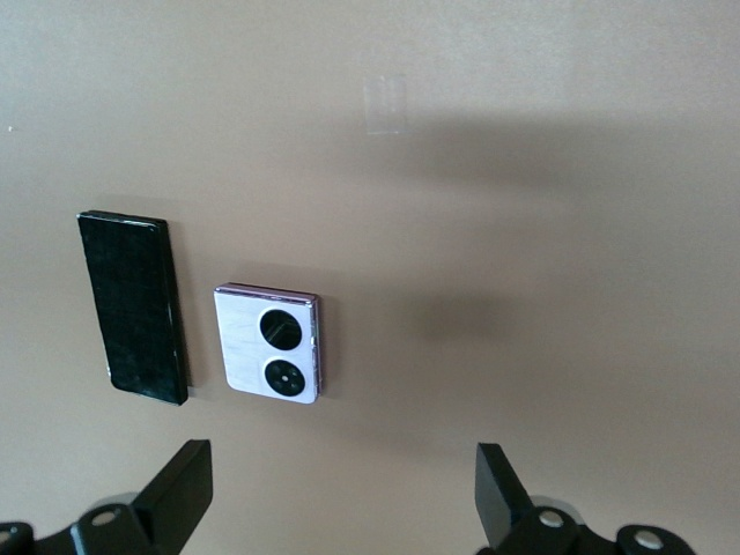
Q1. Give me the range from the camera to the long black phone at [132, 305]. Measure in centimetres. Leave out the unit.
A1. 34.3

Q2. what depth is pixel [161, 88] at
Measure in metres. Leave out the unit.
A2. 0.276

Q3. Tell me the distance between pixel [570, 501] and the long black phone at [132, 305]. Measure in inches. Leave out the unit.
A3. 14.0

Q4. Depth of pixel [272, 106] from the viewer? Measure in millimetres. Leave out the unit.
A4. 262

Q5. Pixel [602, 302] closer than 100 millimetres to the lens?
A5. no

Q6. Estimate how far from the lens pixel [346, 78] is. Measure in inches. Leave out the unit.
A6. 9.7

